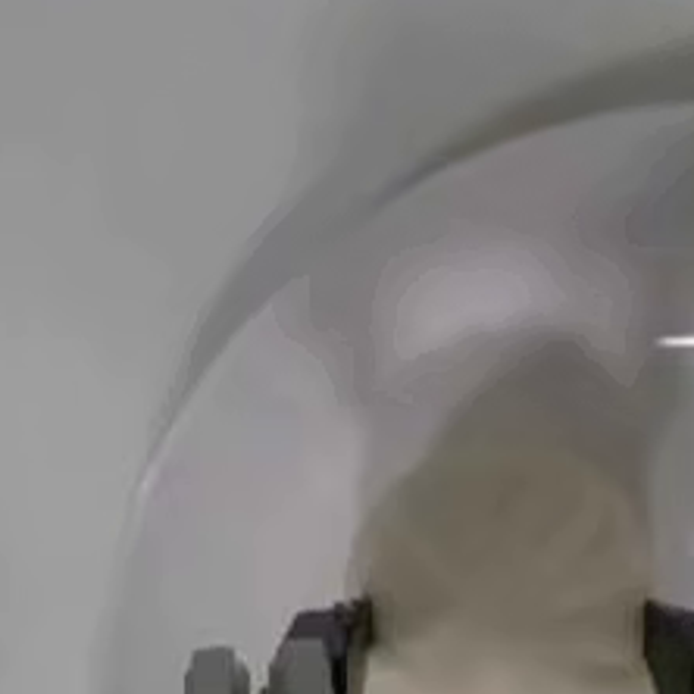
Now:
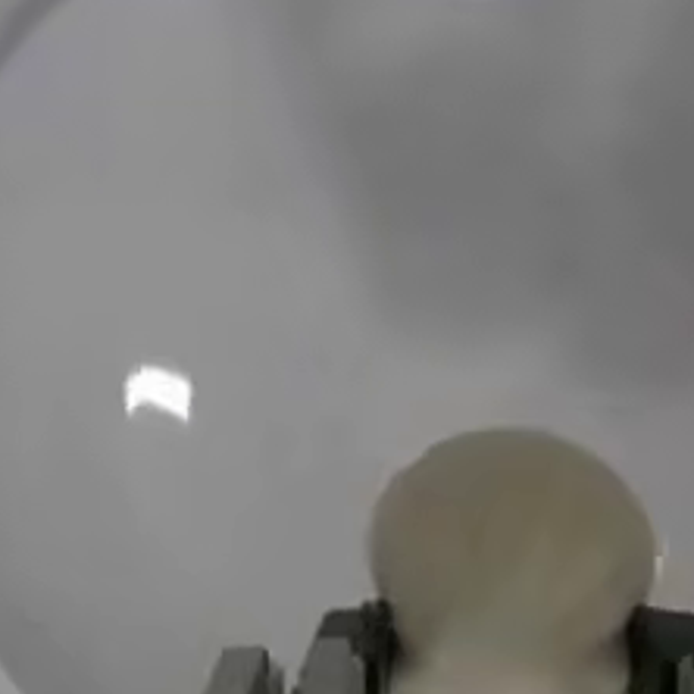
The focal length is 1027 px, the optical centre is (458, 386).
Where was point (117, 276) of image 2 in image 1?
[331, 598]
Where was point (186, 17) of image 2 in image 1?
[424, 320]
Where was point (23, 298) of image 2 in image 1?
[228, 624]
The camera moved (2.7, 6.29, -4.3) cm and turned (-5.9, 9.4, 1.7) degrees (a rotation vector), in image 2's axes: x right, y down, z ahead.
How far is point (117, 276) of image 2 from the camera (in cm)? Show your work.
In image 1: (331, 598)
Lens distortion: small
With the camera's turn undone = (331, 598) rotated by (5.9, -9.4, -1.7) degrees = (163, 501)
Parallax in y = 501 − 276 = 225 px
Pixels from centre = 501 − 386 = 115 px
Depth = (focal length × move down − pixels from centre × move ahead) / parallax = (1027 × 6.29 − 115 × (-4.3)) / 225 = (6459.83 − (-494.5)) / 225 = 6954.33 / 225 = 30.9 cm
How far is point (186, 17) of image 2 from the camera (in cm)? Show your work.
In image 1: (424, 320)
Lens distortion: small
With the camera's turn undone = (424, 320) rotated by (5.9, -9.4, -1.7) degrees = (248, 214)
Parallax in y = 214 − 17 = 197 px
Pixels from centre = 214 − 386 = -172 px
Depth = (focal length × move down − pixels from centre × move ahead) / parallax = (1027 × 6.29 − (-172) × (-4.3)) / 197 = (6459.83 − 739.6) / 197 = 5720.23 / 197 = 29.0 cm
